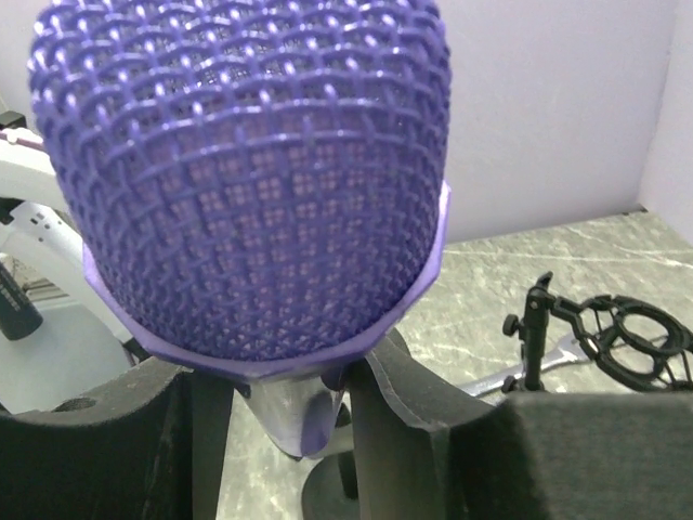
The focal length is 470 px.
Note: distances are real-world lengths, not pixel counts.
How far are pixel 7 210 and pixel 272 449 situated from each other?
0.404 metres

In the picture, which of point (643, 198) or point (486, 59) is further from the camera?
point (643, 198)

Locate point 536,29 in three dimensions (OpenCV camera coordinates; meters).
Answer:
(0.270, -0.329, 0.688)

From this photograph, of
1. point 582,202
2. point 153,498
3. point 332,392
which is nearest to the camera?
point 153,498

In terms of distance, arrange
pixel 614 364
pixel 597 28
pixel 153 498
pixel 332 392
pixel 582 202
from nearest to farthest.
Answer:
pixel 153 498
pixel 332 392
pixel 614 364
pixel 597 28
pixel 582 202

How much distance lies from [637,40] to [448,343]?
1.697 ft

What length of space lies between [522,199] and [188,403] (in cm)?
84.1

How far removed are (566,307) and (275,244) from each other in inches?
16.26

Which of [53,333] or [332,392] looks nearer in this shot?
[332,392]

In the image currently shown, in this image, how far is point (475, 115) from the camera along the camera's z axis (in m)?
0.755

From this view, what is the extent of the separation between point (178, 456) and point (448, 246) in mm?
780

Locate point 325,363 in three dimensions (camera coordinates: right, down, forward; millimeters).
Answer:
(-4, 18, 82)

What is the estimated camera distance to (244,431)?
0.591 metres

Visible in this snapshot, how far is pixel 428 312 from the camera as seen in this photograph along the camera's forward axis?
2.326ft

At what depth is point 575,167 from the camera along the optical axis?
0.816m

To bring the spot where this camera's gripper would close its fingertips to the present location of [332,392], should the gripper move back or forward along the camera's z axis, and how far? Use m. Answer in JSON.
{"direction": "back", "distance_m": 0.031}

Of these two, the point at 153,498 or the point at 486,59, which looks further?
the point at 486,59

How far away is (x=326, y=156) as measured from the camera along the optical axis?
0.189 ft

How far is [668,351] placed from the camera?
14.99 inches

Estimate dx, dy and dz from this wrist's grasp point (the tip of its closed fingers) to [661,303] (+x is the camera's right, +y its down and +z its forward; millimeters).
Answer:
(429, 40, 498)

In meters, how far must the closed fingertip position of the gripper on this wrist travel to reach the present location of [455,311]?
0.584

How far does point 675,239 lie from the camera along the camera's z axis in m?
0.743

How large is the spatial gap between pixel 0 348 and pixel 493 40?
0.986 m

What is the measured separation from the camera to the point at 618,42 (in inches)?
27.80

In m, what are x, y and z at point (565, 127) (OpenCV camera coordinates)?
(0.349, -0.212, 0.775)

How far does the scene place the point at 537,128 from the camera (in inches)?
30.41

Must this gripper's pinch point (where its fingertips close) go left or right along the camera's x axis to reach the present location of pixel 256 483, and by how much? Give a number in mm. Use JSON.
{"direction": "left", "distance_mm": 87}
